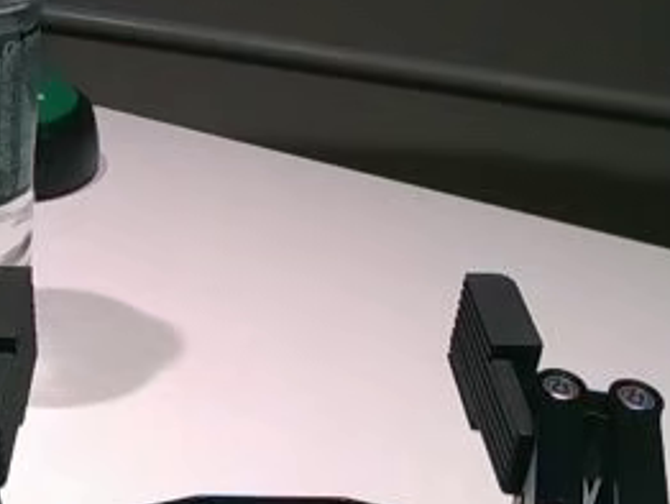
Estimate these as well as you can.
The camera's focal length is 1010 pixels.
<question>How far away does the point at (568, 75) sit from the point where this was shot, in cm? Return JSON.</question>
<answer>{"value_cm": 95.3}</answer>
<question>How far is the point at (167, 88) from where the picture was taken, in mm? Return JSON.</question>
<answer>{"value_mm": 995}</answer>
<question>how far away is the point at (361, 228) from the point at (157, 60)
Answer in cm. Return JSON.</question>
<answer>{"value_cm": 58.7}</answer>
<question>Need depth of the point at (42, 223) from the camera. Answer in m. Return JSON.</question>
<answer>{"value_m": 0.406}</answer>
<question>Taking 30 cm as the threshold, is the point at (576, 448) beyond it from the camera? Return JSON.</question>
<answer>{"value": false}</answer>
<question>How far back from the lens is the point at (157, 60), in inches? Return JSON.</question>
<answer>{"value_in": 38.5}</answer>
